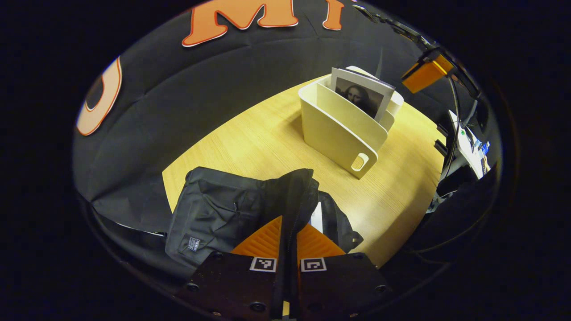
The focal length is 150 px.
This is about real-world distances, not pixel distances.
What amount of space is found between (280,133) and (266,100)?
9.45 inches

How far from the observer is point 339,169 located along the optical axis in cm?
38.5

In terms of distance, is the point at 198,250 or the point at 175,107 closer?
the point at 198,250

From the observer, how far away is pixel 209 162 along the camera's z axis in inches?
18.11

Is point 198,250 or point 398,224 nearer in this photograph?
point 198,250

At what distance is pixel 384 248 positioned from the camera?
25.1 centimetres

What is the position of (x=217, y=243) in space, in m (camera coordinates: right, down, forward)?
(-0.141, 0.189, 0.231)

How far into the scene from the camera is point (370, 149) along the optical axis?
0.780 ft

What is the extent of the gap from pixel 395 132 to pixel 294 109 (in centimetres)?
42.3

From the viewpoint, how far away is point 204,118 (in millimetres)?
442

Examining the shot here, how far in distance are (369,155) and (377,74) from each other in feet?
3.519

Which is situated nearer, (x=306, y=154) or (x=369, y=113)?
(x=369, y=113)

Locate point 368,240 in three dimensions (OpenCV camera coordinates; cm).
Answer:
(22.1, 23.0, 27.6)

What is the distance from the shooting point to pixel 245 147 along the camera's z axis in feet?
1.536

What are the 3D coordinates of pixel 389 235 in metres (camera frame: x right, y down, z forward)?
(0.293, 0.227, 0.269)

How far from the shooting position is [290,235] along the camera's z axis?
0.341 ft

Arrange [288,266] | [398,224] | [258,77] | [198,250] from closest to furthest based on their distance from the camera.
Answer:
[288,266] → [198,250] → [398,224] → [258,77]

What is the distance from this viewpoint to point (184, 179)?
0.437 meters

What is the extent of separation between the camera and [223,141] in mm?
496

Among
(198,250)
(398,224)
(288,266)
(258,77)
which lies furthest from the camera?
(258,77)

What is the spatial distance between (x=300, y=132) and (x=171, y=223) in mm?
496

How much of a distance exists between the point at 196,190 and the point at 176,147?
0.952 feet

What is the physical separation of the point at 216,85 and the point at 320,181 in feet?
1.523
